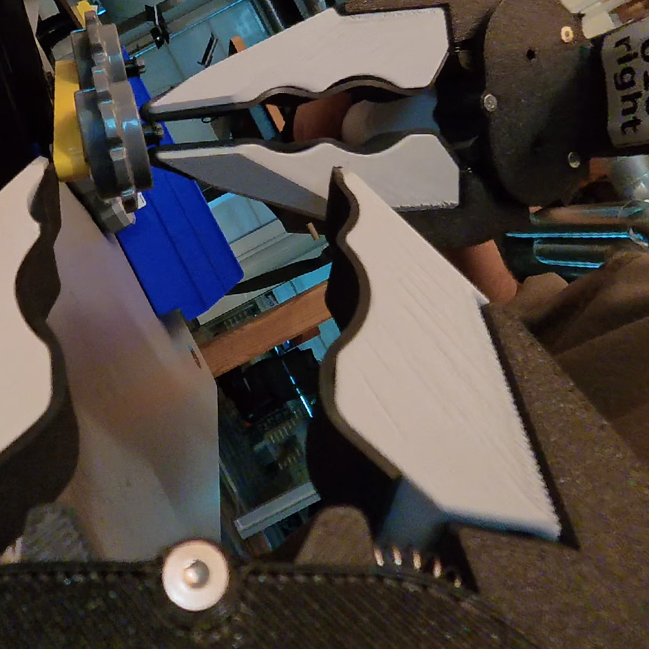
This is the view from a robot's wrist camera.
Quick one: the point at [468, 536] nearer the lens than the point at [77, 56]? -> yes
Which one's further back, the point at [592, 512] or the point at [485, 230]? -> point at [485, 230]
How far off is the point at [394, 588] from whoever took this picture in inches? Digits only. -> 2.3
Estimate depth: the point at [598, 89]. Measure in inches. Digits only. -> 8.3
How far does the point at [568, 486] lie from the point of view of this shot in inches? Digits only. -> 3.0
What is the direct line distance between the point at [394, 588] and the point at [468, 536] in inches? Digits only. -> 0.6
